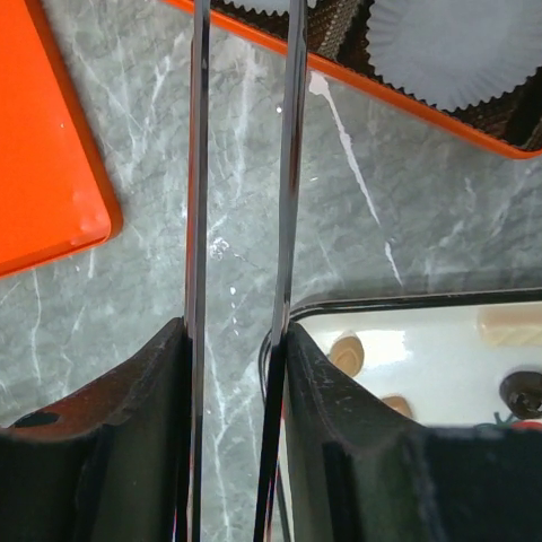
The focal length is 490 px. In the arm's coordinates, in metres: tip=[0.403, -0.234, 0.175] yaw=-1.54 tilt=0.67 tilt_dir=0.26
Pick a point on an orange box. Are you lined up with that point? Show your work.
Orange box: at (252, 25)
Going straight down, the gripper lands at: (296, 243)
Error right in the image ≈ -0.017 m
Error up in the image ≈ 0.110 m
Image right, in the arm's axes = (cos(yaw), sin(yaw)) = (cos(-1.54), sin(-1.54)) = (0.031, -1.000)
Image up, in the arm's axes = (-sin(yaw), cos(yaw)) = (1.000, 0.031)
Move = error right · image right + error up · image up = -0.017 · (0.031, -1.000) + 0.110 · (1.000, 0.031) = (0.109, 0.020) m
Target = tip + move = (0.403, -0.234) + (0.109, 0.020) = (0.512, -0.214) m
Length of the move = √(0.109² + 0.020²) = 0.111 m
Lined up (within 0.02 m)? 0.111 ≥ 0.02, so no
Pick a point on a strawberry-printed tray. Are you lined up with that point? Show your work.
Strawberry-printed tray: at (445, 344)
Going straight down, the gripper lands at: (296, 243)
Error right in the image ≈ 0.093 m
Error up in the image ≈ -0.060 m
Image right, in the arm's axes = (cos(yaw), sin(yaw)) = (cos(-1.54), sin(-1.54)) = (0.031, -1.000)
Image up, in the arm's axes = (-sin(yaw), cos(yaw)) = (1.000, 0.031)
Move = error right · image right + error up · image up = 0.093 · (0.031, -1.000) + (-0.060) · (1.000, 0.031) = (-0.057, -0.095) m
Target = tip + move = (0.403, -0.234) + (-0.057, -0.095) = (0.346, -0.329) m
Length of the move = √((-0.057)² + (-0.095)²) = 0.111 m
Lined up (within 0.02 m)? 0.111 ≥ 0.02, so no
